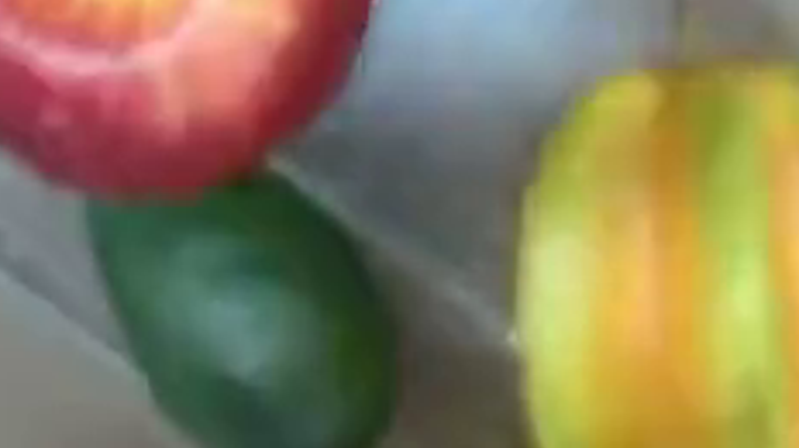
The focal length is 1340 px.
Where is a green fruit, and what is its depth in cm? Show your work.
Location: (246, 298)
Edges: (142, 373), (374, 283)
Apparent span = sqrt((374 - 142)^2 + (373 - 283)^2) = 249 px
Actual span: about 5.5 cm
Distance = focal length * actual span / apparent span = 1340 * 5.5 / 249 = 29.6 cm
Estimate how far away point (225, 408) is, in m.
0.291
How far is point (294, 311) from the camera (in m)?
0.289
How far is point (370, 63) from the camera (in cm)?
36.2
